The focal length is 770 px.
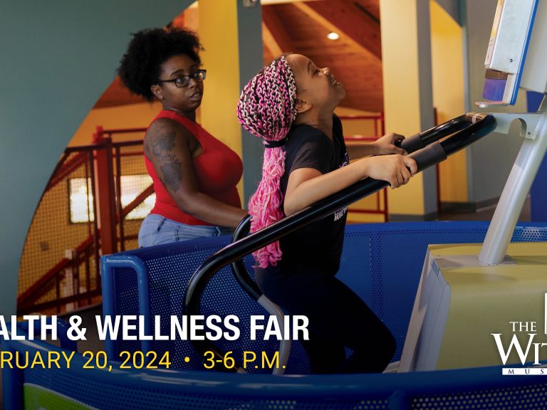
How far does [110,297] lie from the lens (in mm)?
2366

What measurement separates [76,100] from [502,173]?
6.96 meters

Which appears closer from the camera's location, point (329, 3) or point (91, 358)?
point (91, 358)

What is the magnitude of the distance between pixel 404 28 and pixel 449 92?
4.43 feet

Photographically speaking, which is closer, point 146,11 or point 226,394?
point 226,394

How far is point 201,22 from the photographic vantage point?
6.10m

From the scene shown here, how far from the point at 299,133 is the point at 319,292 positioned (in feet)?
1.43

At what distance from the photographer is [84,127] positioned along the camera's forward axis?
38.2ft

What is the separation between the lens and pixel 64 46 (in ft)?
15.3

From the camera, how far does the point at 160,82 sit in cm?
305

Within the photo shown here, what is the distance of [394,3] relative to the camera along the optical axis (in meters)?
8.68

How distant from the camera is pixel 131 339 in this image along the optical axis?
2.49 meters

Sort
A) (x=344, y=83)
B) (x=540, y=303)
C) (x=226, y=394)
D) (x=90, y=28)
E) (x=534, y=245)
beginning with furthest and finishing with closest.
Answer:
(x=344, y=83) → (x=90, y=28) → (x=534, y=245) → (x=540, y=303) → (x=226, y=394)

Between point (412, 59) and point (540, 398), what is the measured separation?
302 inches

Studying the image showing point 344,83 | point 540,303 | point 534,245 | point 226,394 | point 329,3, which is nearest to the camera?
point 226,394

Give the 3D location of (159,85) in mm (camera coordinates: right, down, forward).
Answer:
(-453, -473, 3057)

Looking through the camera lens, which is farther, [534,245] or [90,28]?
[90,28]

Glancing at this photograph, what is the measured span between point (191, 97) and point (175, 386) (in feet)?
6.25

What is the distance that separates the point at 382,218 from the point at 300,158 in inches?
273

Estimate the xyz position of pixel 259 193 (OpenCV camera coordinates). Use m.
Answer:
(-0.04, -0.03, 2.16)

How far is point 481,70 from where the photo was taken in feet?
31.0

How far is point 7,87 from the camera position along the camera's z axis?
4439 mm

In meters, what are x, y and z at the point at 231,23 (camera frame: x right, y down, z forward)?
(-0.33, -1.40, 5.93)
